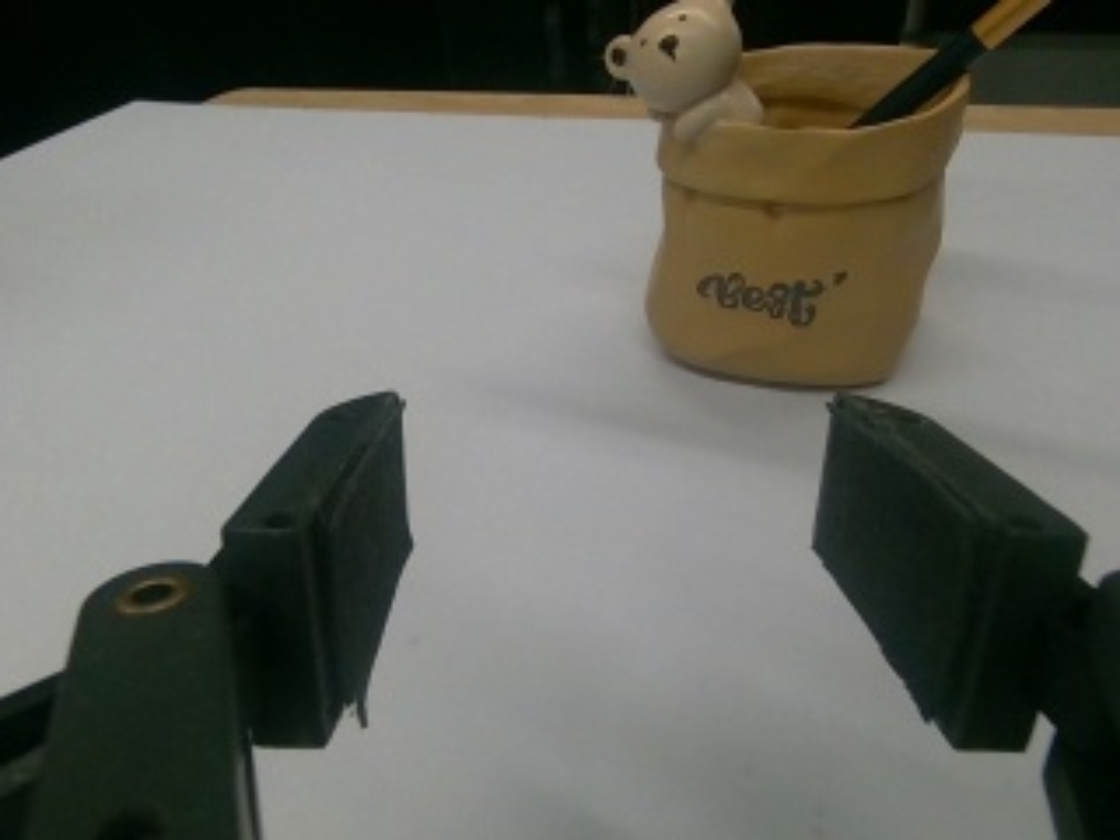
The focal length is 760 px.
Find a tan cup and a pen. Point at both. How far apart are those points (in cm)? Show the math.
Tan cup: at (799, 243), depth ~ 19.0 cm
Pen: at (950, 61), depth ~ 18.3 cm
Difference across the image ~ 5.5 cm
Depth difference = 19.0 - 18.3 = 0.7 cm
Total distance = sqrt(difference across the image**2 + depth difference**2) = sqrt(5.5**2 + 0.7**2) = 5.5 cm
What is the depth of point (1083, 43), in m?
1.33
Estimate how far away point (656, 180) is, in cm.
35.5
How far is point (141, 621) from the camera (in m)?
0.06
